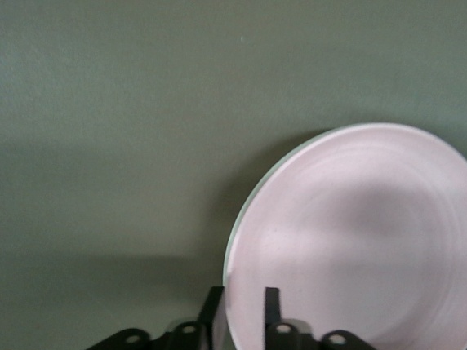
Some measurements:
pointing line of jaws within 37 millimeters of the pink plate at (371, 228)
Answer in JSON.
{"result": false}

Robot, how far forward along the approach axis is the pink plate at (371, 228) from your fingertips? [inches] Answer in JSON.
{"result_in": 2.2}

